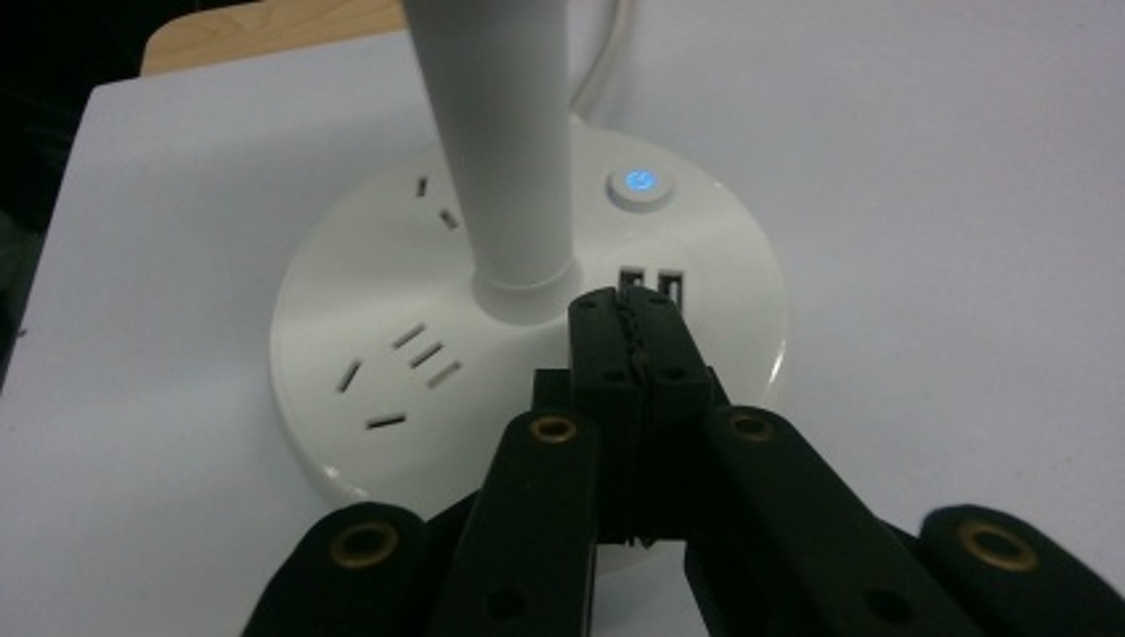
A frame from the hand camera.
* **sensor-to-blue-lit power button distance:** 5.6 inches
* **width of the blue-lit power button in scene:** 0.6 inches
